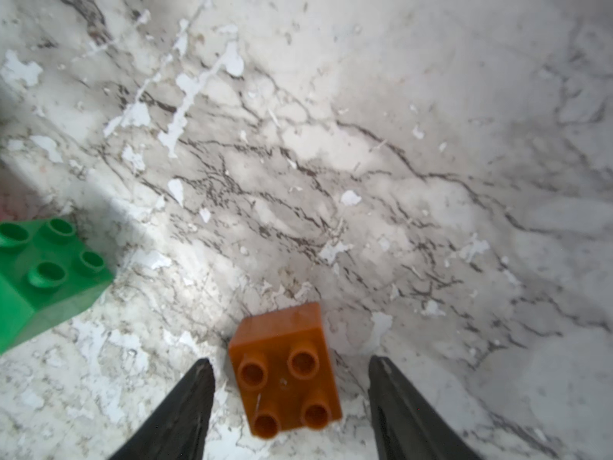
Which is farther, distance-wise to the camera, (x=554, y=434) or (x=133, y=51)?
(x=554, y=434)

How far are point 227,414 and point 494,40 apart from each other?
0.163m

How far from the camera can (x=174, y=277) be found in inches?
3.86

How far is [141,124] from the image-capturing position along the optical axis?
0.091 m

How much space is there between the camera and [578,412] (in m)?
0.108

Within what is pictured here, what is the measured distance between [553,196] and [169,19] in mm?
148

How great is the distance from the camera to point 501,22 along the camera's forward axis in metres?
0.091

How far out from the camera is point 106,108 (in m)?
0.090

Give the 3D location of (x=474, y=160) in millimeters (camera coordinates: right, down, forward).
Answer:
(59, -23, 96)

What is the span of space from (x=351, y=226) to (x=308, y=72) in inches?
2.10

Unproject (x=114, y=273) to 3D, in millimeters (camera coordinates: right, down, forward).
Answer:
(-77, 16, 97)

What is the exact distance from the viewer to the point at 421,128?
94 mm

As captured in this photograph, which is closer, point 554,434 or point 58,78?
point 58,78

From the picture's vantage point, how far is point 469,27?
0.091m

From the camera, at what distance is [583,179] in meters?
0.098

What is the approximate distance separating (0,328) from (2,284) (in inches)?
0.49
